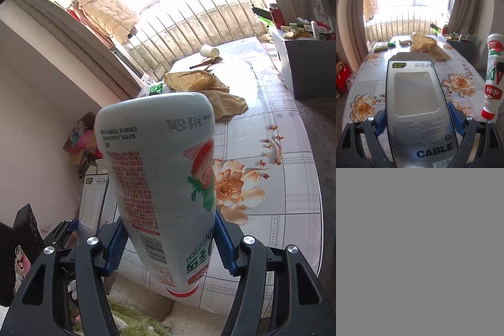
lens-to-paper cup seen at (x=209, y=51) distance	577 millimetres.
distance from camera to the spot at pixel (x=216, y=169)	268 millimetres.
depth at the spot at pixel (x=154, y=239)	80 millimetres.
